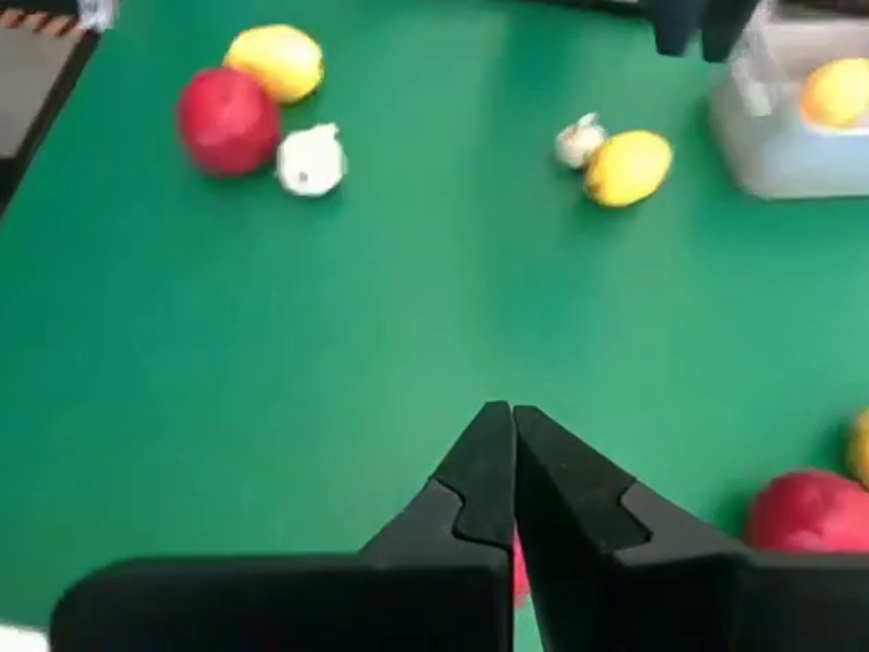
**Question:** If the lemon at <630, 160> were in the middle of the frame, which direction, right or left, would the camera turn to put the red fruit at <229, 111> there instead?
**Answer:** Left.

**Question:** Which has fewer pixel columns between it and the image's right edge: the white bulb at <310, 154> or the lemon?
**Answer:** The lemon.

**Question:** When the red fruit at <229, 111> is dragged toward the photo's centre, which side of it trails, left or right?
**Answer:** Left.

